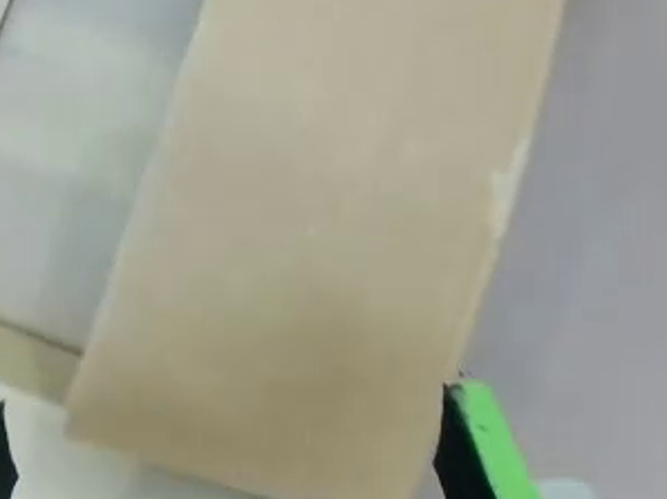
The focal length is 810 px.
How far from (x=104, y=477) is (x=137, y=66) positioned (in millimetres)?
193

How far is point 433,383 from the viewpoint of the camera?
0.27 metres

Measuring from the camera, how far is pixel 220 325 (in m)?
0.24

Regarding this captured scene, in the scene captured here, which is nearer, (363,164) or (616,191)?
(363,164)

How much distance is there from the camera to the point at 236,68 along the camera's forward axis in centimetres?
23.4

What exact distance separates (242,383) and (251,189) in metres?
0.06

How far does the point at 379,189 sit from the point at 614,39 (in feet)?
0.69

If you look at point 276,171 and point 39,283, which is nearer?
point 276,171

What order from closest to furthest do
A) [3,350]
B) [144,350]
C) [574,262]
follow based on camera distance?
1. [144,350]
2. [3,350]
3. [574,262]

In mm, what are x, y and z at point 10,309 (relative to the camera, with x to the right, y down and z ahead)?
(-149, 30, 356)

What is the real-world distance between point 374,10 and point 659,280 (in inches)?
9.14

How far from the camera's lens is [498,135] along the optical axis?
27.1 cm

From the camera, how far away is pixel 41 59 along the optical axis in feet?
1.17

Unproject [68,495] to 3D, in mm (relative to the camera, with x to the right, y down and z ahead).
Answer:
(-89, 87, 262)

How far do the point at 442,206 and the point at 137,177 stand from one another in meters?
0.16

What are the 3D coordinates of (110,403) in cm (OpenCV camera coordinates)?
(-6.4, 4.6, 23.0)

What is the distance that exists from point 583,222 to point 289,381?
20.3cm

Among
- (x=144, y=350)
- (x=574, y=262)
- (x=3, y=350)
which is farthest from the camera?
(x=574, y=262)

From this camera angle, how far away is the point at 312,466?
25.8 centimetres

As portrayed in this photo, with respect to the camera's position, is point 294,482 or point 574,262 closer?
point 294,482

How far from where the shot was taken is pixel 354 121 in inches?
9.85

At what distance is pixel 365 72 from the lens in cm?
25.0

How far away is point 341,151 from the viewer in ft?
0.82
